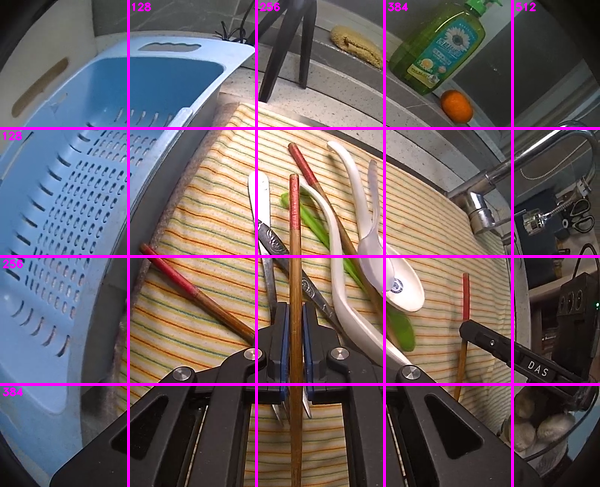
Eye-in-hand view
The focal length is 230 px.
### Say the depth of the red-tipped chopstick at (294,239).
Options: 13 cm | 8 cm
13 cm

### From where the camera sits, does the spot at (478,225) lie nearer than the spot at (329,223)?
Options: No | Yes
No

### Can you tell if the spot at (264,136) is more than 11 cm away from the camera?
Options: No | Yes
Yes

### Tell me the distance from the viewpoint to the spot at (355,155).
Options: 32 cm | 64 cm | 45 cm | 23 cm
23 cm

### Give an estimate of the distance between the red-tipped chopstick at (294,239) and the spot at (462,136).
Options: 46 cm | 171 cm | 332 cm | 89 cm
46 cm

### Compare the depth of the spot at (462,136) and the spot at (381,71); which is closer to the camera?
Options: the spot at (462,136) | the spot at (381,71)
the spot at (381,71)

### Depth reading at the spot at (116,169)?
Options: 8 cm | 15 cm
15 cm

